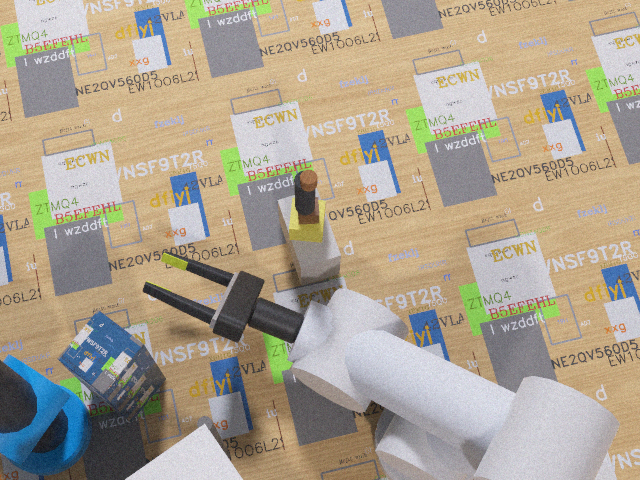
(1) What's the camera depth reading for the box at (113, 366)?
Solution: approximately 1.21 m
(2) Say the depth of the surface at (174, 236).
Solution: approximately 1.47 m
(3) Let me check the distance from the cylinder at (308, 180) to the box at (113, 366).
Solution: approximately 0.31 m
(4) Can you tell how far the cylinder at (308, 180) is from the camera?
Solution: approximately 1.22 m
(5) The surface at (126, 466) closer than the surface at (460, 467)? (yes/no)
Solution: no
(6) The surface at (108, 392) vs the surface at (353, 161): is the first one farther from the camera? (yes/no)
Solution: no
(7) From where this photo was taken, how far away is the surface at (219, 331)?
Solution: approximately 1.30 m
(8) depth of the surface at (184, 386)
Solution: approximately 1.40 m
